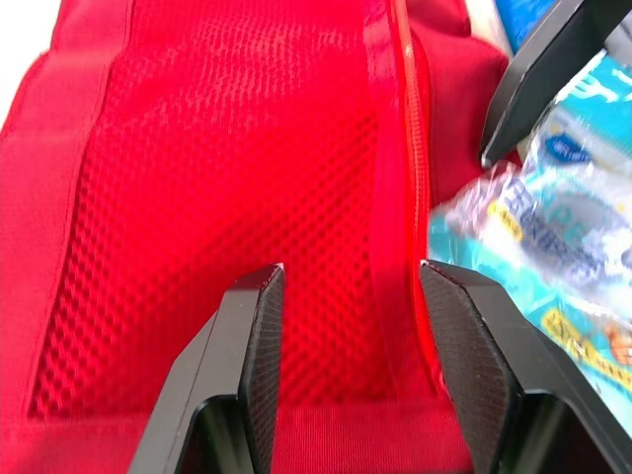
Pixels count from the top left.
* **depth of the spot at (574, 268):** 114 millimetres.
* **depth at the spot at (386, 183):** 127 millimetres.
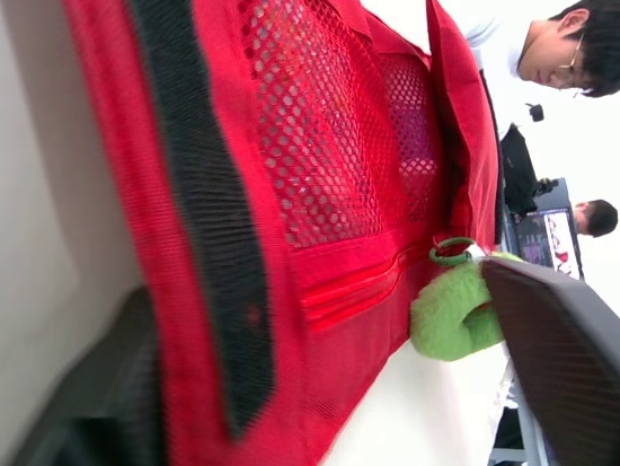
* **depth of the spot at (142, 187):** 76 millimetres.
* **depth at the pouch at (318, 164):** 134 millimetres.
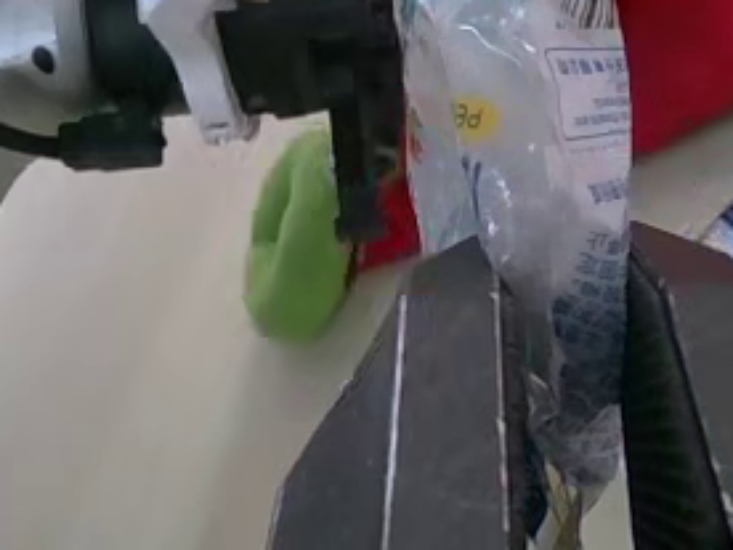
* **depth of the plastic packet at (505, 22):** 87 millimetres.
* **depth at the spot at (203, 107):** 255 millimetres.
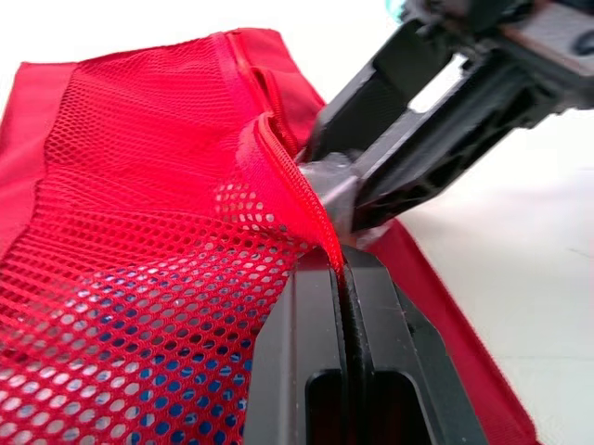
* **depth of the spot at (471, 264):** 139 millimetres.
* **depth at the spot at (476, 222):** 153 millimetres.
